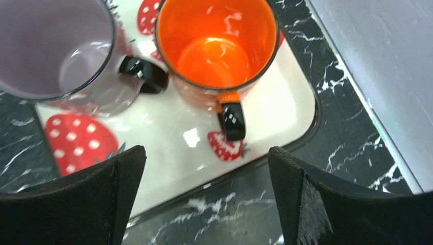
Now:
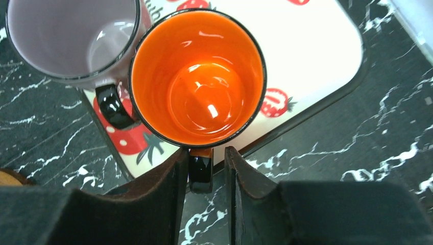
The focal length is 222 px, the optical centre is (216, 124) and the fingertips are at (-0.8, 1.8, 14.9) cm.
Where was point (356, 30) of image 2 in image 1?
[311, 90]
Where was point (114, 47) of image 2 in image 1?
[90, 63]
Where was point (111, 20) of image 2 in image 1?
[88, 40]
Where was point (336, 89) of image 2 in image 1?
[288, 141]
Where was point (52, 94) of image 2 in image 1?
[4, 107]
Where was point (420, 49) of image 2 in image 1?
[368, 113]
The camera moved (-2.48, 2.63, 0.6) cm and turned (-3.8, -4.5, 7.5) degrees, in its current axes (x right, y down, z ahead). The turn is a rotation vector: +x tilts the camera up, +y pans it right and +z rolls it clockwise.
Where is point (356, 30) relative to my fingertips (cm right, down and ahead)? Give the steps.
In image 1: (311, 90)
Lens distortion: small
Without the rotation = (311, 90) rotated by (3.8, 4.5, -7.5) degrees = (327, 59)
Shift in x = 327 - 356 = -29 px
Pixels from centre = 327 - 216 = 111 px
Depth = (focal length * move right - pixels from centre * move ahead) / shift = (222 * (-2.48) - 111 * 0.6) / (-29) = (-550.56 - 66.6) / (-29) = -617.16 / (-29) = 21.3 cm
Right of the camera = (x - centre x) * depth / focal length = (356 - 216) * 21.3 / 222 = 13.4 cm
Down from the camera = (y - centre y) * depth / focal length = (30 - 124) * 21.3 / 222 = -9.0 cm
Offset = (right, down, depth) - fingertips = (13.4, -9.0, 21.3) - (-0.8, 1.8, 14.9) = (14.2, -10.8, 6.4) cm
Between the fingers? no
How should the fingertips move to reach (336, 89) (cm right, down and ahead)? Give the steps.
In image 1: (288, 141)
Lens distortion: small
Without the rotation = (288, 141) rotated by (3.8, 4.5, -7.5) degrees = (308, 116)
Shift in x = 308 - 336 = -28 px
Pixels from centre = 308 - 216 = 92 px
Depth = (focal length * move right - pixels from centre * move ahead) / shift = (222 * (-2.48) - 92 * 0.6) / (-28) = (-550.56 - 55.2) / (-28) = -605.76 / (-28) = 21.6 cm
Right of the camera = (x - centre x) * depth / focal length = (336 - 216) * 21.6 / 222 = 11.7 cm
Down from the camera = (y - centre y) * depth / focal length = (89 - 124) * 21.6 / 222 = -3.4 cm
Offset = (right, down, depth) - fingertips = (11.7, -3.4, 21.6) - (-0.8, 1.8, 14.9) = (12.5, -5.2, 6.7) cm
Between the fingers? no
